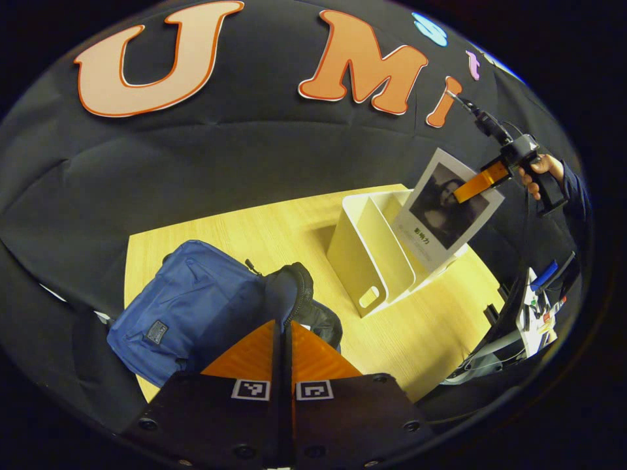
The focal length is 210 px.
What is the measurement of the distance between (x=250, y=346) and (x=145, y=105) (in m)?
0.459

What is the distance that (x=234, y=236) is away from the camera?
55.1 cm

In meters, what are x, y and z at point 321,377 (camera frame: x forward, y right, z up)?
(0.074, 0.007, -0.072)

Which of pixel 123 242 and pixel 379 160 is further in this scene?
pixel 379 160

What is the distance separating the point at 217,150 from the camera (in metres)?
0.405

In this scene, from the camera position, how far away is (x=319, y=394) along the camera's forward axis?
0.187 feet

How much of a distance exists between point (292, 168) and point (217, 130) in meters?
0.251

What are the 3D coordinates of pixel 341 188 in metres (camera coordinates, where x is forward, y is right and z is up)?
(0.763, 0.110, 0.194)

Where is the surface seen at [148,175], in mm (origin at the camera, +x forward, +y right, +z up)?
(356, -374, 163)

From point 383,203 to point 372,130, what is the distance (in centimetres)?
27.9

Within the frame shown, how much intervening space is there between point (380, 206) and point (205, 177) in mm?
451

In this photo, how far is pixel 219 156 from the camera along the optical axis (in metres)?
0.422

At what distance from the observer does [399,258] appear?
0.425 metres

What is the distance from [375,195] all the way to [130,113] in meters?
0.576

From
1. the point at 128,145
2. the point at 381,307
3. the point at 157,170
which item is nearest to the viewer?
the point at 128,145

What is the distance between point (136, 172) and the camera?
329 millimetres

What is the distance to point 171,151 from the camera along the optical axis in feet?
1.126

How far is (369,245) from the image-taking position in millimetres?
513

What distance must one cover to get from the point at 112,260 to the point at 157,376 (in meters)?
0.465

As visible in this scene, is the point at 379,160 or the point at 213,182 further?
the point at 379,160

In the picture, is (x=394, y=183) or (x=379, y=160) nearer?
(x=379, y=160)

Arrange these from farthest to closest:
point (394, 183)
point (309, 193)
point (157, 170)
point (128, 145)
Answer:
point (394, 183) > point (309, 193) > point (157, 170) > point (128, 145)

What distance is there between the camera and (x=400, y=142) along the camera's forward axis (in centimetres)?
66.3
